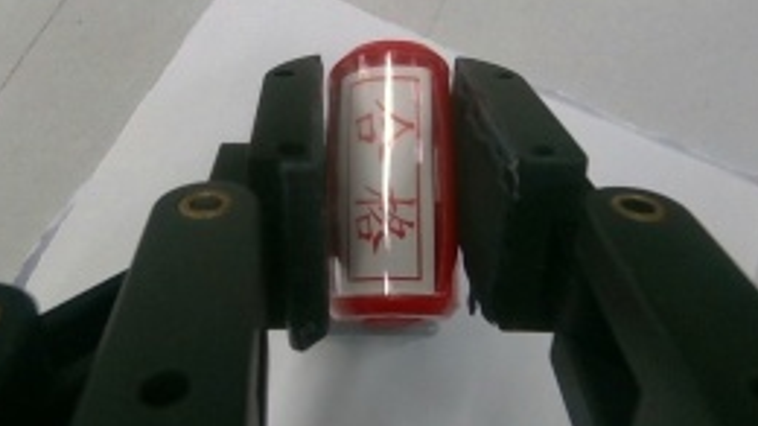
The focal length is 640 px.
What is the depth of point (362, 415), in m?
0.13
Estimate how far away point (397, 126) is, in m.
0.11
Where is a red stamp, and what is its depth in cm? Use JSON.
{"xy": [392, 179], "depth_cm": 10.4}
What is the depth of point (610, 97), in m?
0.16
